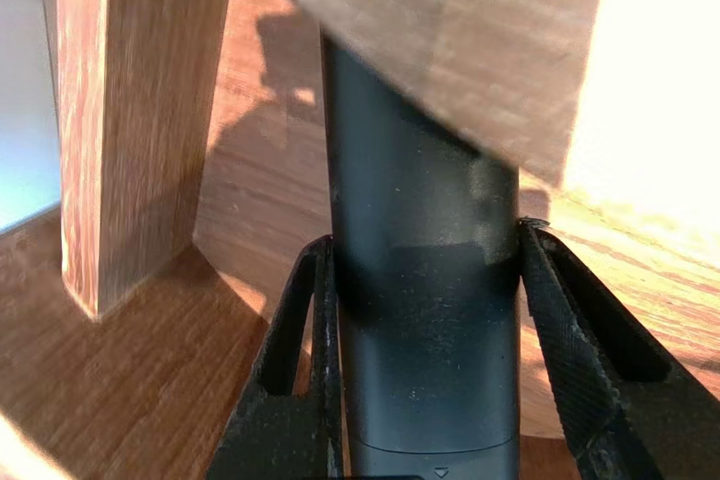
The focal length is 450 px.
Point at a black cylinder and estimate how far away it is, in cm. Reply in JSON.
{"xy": [424, 193], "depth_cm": 9.4}
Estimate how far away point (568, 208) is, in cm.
16.4
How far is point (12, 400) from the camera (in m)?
0.13
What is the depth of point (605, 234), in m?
0.17
